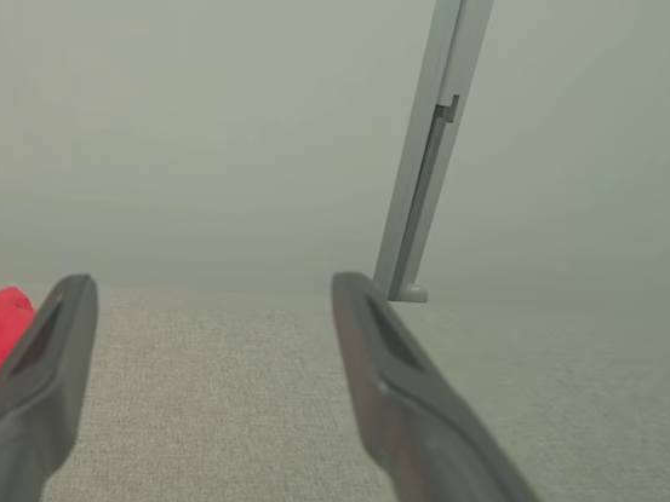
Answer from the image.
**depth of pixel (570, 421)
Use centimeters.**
38.6 cm.

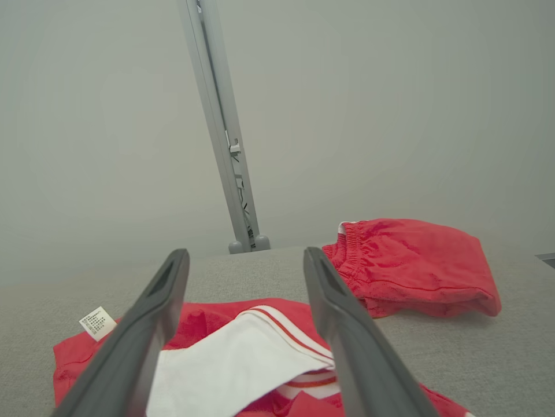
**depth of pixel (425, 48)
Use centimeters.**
62.5 cm.

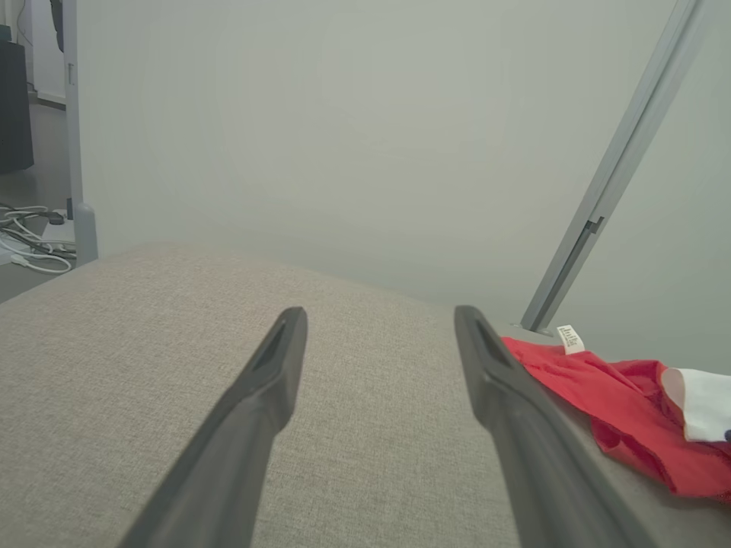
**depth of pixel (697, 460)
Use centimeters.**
25.8 cm.

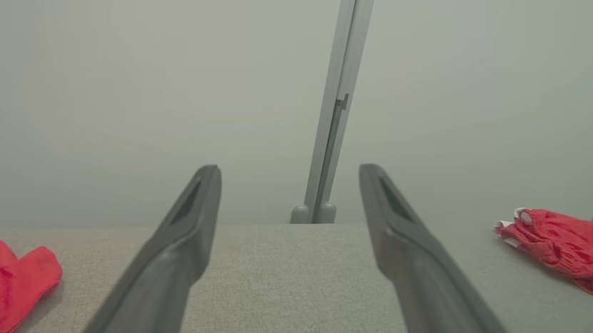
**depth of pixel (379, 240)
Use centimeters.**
8.4 cm.

